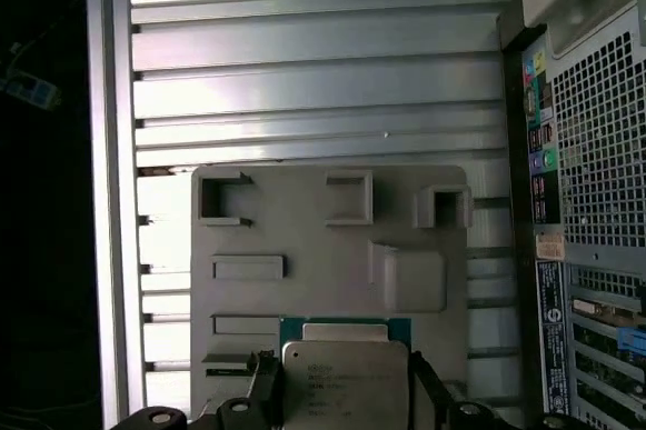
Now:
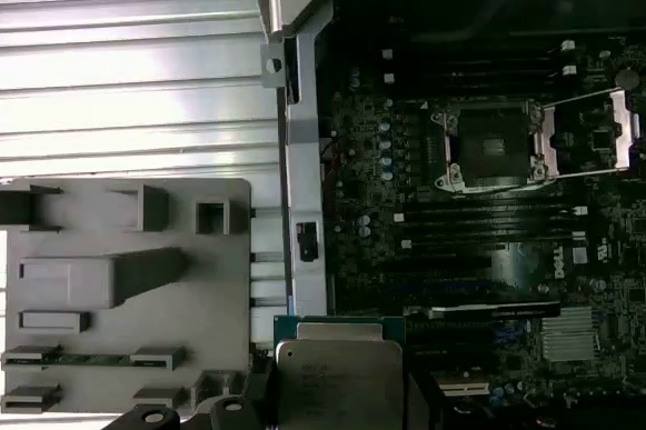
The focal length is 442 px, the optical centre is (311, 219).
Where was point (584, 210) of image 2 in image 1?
out of view
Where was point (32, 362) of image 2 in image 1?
[235, 373]
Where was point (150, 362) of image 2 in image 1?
hidden
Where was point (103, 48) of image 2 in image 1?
[295, 20]
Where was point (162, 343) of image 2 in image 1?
hidden
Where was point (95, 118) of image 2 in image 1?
[286, 98]
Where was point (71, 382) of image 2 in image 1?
hidden
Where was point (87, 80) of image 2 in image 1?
[276, 56]
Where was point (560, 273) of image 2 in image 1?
out of view
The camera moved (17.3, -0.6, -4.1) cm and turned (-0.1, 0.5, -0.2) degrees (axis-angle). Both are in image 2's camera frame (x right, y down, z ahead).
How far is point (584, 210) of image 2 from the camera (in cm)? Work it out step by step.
Same point in image 1: out of view, so can't triangulate
Depth by eye ≈ 34.9 cm
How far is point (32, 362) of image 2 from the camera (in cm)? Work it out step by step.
Same point in image 1: (235, 373)
Lens distortion: small
Without the rotation = (235, 373) rotated by (0.1, -0.5, 0.2) degrees = (231, 372)
Parallax in x = 231 − 32 = 199 px
Pixels from centre = 231 − 311 = -80 px
Depth = (focal length × move right − pixels from centre × move ahead) ÷ parallax = (442 × 17.3 − (-80) × (-4.1)) ÷ 199 = (7646.6 − 328) ÷ 199 = 7318.6 ÷ 199 = 36.8 cm
